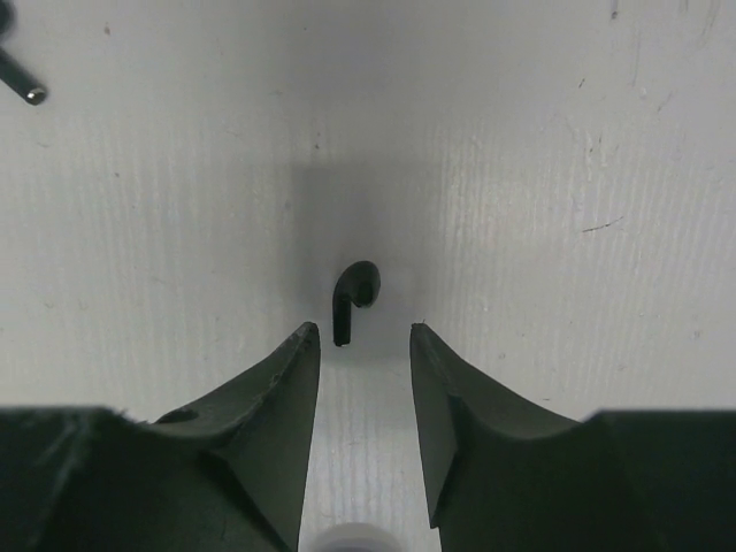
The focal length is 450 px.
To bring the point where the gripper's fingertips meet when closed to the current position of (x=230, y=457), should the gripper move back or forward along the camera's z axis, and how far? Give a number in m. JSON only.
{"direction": "back", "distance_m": 0.096}

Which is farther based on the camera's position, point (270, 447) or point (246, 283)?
point (246, 283)

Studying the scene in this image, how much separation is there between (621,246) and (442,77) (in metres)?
0.083

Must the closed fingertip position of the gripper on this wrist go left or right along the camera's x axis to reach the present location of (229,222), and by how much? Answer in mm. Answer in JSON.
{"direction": "left", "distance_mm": 45}

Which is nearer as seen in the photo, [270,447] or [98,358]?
[270,447]

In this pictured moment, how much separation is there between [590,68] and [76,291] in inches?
7.26

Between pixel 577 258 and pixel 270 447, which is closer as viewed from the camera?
pixel 270 447

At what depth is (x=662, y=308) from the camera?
15.7cm

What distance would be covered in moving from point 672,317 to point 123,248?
19.3 cm

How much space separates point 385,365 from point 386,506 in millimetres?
64

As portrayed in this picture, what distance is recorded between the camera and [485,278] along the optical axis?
0.506ft

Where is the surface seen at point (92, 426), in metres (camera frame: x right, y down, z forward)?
(-0.021, 0.011, 0.033)

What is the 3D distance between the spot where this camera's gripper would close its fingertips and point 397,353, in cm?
1.9

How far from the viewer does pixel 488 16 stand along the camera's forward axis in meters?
0.131

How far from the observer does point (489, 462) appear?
0.179 ft

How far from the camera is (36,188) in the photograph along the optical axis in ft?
0.476

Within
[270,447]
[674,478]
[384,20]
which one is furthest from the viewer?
[384,20]

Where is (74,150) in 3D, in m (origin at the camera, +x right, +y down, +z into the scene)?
(-0.095, -0.041, 0.142)

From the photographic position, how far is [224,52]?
0.439 feet

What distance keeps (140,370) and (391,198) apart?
111 mm

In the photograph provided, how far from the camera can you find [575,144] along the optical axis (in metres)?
0.142

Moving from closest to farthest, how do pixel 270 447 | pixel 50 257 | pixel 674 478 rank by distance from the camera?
pixel 674 478 < pixel 270 447 < pixel 50 257

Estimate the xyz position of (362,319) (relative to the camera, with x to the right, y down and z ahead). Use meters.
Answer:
(-0.002, 0.014, 0.158)

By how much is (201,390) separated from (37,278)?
68 millimetres

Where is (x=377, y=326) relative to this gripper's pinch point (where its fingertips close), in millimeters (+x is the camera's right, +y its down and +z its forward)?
(4, -1, 10)

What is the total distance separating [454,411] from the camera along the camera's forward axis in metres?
0.078

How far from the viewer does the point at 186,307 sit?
0.157 m
